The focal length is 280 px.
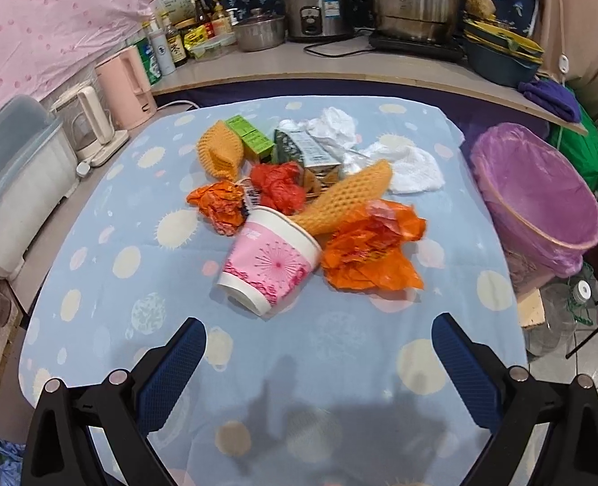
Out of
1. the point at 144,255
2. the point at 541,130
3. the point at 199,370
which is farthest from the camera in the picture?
the point at 541,130

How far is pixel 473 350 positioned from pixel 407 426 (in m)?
0.16

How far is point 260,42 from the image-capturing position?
2.462 ft

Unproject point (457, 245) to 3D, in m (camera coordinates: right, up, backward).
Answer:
(0.181, -0.004, -0.279)

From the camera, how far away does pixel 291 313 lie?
25.8 cm

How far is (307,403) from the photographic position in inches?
8.10

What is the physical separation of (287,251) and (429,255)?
0.15 metres

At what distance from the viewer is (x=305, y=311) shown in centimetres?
25.7

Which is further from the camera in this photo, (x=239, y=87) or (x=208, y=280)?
(x=239, y=87)

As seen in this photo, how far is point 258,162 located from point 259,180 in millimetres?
61

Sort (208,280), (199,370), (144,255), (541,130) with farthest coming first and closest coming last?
1. (541,130)
2. (144,255)
3. (208,280)
4. (199,370)

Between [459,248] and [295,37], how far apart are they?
875 millimetres

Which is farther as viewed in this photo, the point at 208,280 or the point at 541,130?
the point at 541,130

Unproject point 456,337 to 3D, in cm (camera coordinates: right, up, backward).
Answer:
(5.5, -3.4, -8.2)

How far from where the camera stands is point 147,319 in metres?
0.27

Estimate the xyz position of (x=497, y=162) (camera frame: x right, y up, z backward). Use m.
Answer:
(0.346, 0.141, -0.377)

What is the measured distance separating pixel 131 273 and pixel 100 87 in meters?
0.67

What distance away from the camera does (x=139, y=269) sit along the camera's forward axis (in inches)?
12.19

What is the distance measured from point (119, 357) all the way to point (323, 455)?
0.23m

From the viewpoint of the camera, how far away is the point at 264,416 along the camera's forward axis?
0.20 metres

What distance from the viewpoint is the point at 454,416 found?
0.582ft

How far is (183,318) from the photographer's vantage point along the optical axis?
265 millimetres

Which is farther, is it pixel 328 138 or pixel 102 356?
pixel 328 138
